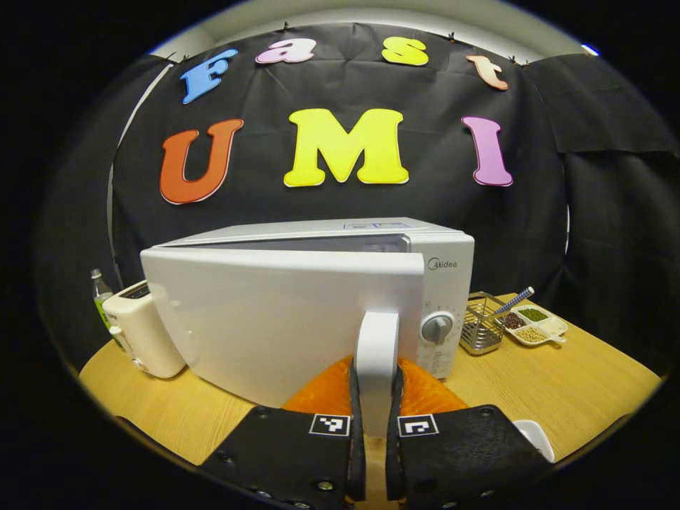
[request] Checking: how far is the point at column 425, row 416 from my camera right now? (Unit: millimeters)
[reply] 56mm
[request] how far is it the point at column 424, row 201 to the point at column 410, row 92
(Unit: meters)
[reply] 0.436m
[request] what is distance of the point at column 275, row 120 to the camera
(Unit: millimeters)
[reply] 529mm
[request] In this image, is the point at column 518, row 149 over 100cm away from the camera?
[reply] No
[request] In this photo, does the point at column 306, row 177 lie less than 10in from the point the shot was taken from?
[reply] No
